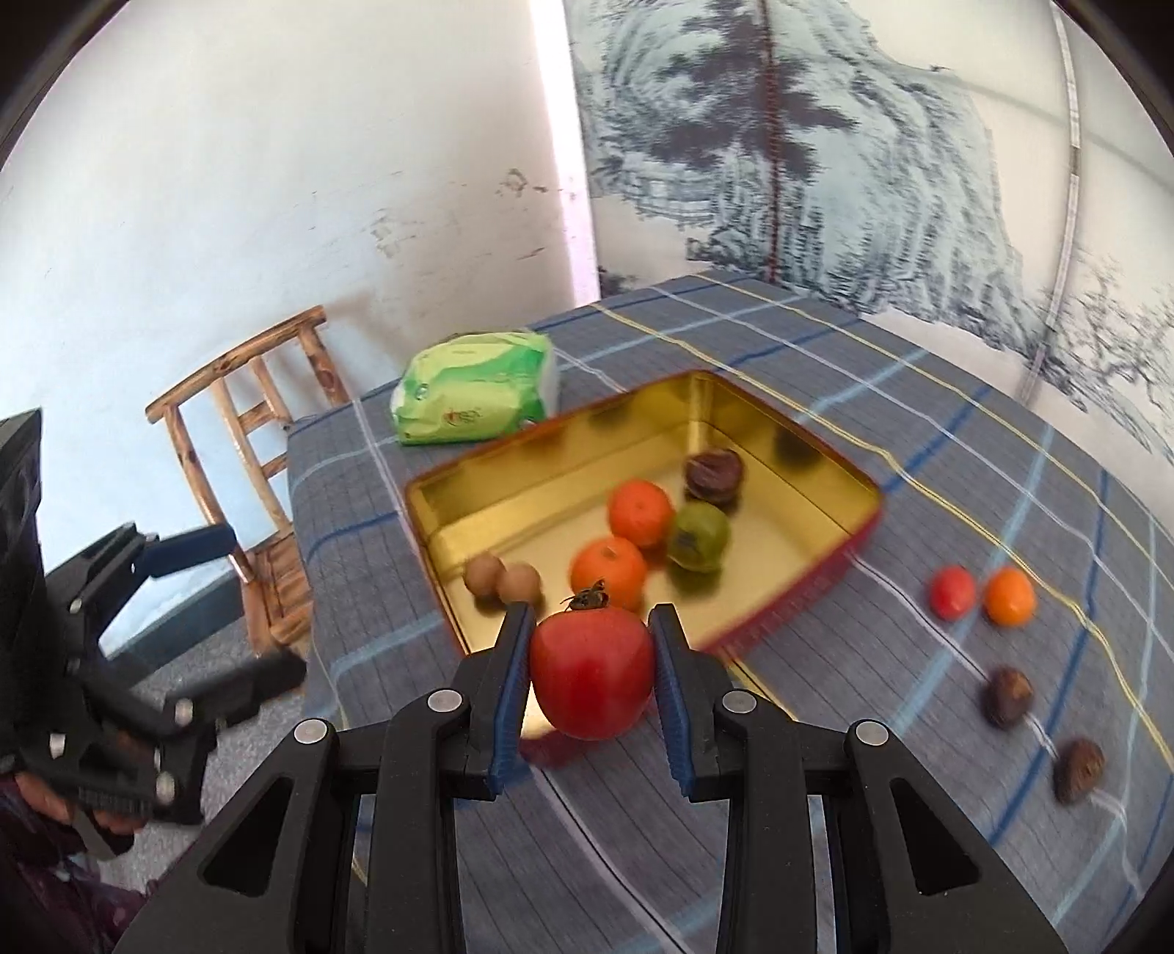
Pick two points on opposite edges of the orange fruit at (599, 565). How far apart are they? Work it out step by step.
Physical size ≈ 3.8 cm
Edge pixels: (575, 557), (644, 580)
Apparent size = √((644 − 575)² + (580 − 557)²) = 73 px
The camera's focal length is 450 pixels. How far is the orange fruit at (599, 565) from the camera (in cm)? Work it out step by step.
Distance = focal length × physical size ÷ apparent size = 450 × 3.8 ÷ 73 = 23.4 cm
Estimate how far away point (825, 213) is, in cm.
55.3
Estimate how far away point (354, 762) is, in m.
0.06
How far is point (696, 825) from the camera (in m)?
0.16
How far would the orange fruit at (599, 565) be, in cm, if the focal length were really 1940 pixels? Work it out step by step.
Distance = focal length × physical size ÷ apparent size = 1940 × 3.8 ÷ 73 = 101.0 cm
